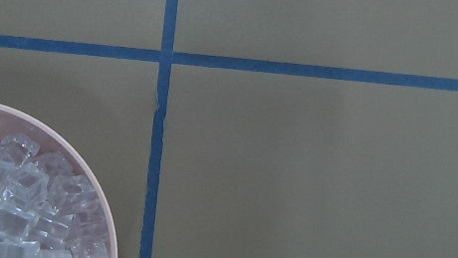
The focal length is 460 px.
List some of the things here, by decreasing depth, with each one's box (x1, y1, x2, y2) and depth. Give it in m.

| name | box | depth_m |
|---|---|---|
| clear plastic cube | [32, 151, 73, 181] | 0.328 |
| clear plastic cube | [48, 175, 98, 215] | 0.324 |
| clear plastic cube | [4, 163, 49, 210] | 0.322 |
| clear plastic cube | [28, 209, 73, 249] | 0.320 |

